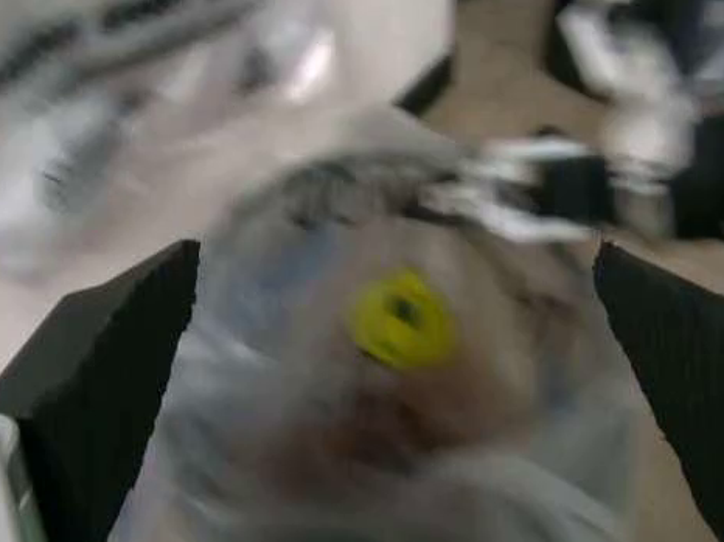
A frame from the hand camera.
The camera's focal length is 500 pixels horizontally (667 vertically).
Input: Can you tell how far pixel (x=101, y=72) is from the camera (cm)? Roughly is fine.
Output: Roughly 38 centimeters.
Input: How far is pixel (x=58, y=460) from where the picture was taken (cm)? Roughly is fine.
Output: 8 centimeters from the camera.
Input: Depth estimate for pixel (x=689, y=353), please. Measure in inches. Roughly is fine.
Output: I'd say 4 inches.
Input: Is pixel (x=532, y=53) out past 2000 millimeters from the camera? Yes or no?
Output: no
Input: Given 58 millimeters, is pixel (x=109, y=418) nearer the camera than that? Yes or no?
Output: no
